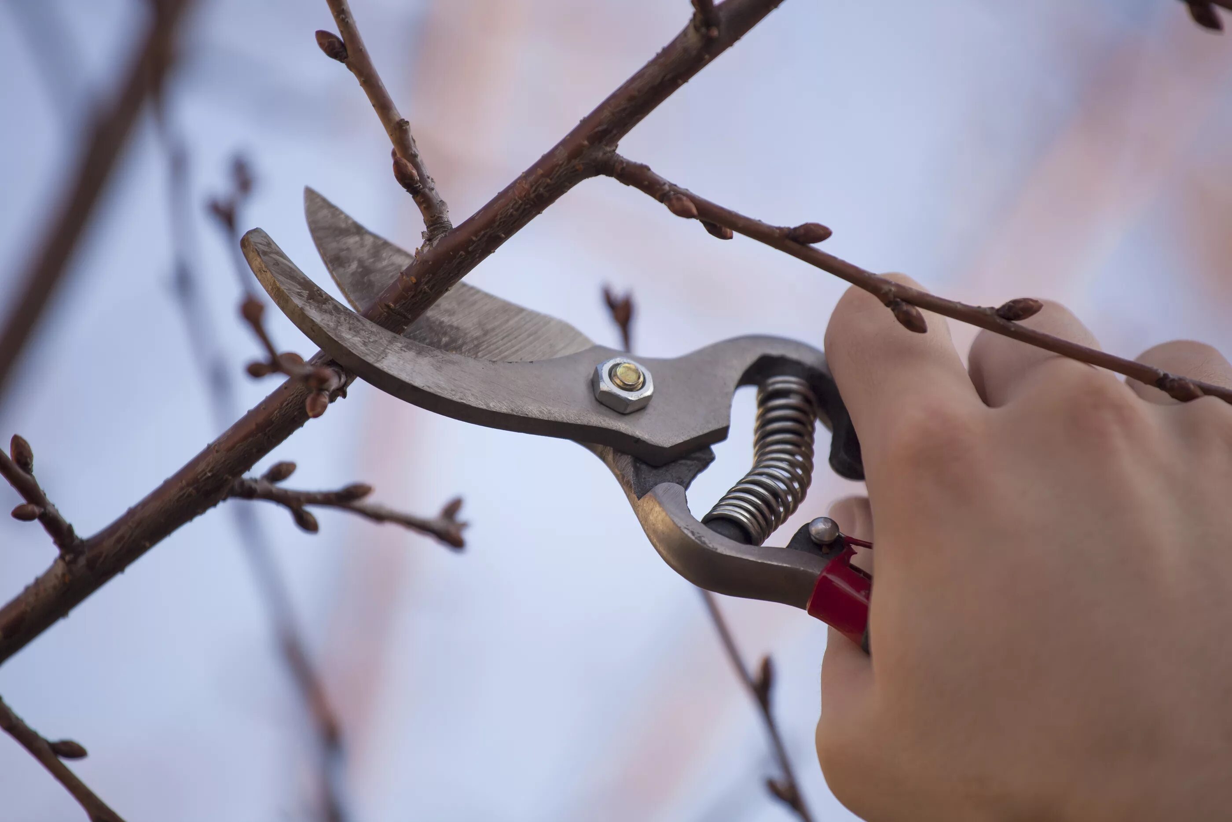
> In the real world, how wide is the metal spring seen at [774, 460]?
1.2 centimetres
> Tell me how far into the scene the red handle grip seen at [843, 598] sits, measured from the camera.
25.5 centimetres
> Confirm or deny: the red handle grip seen at [843, 598] is wider than 3 centimetres.
No
> What distance is the metal spring seen at [774, 460] from the camera at?
28.2 centimetres
> What's the camera's distance to the metal blade seen at [450, 313]?
29.2 centimetres
